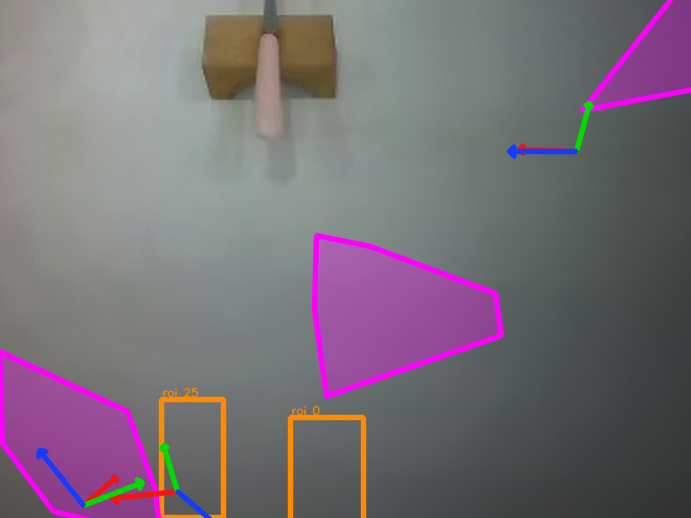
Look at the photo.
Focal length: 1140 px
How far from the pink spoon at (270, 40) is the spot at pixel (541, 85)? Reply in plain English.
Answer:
Roughly 133 mm.
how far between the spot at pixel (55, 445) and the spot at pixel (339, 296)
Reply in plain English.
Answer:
My estimate is 131 mm.
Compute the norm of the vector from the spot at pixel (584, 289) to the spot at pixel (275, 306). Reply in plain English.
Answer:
136 mm or so.
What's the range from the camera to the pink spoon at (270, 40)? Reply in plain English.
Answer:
534 mm.
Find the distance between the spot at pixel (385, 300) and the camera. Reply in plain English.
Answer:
It's roughly 505 mm from the lens.
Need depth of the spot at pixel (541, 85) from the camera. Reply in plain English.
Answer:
That's 550 mm.
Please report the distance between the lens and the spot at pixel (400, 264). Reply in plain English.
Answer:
512 mm.
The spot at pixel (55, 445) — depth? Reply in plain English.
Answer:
Roughly 483 mm from the viewpoint.
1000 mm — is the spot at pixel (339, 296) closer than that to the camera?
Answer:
Yes.
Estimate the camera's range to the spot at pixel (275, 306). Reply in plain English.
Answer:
505 mm or so.
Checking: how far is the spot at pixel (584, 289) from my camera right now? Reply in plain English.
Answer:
Approximately 504 mm.
